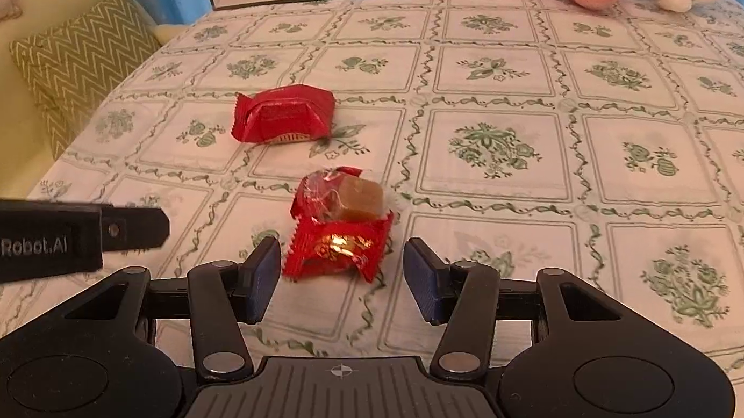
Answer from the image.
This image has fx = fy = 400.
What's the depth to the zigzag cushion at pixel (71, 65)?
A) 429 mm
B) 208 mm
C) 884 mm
C)
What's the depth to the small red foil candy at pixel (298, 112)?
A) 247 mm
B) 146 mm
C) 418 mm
A)
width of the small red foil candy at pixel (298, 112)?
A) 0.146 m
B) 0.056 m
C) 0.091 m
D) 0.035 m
D)
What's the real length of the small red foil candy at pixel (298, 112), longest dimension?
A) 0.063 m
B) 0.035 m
A)
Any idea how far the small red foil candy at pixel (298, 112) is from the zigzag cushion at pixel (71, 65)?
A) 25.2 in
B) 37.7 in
B)
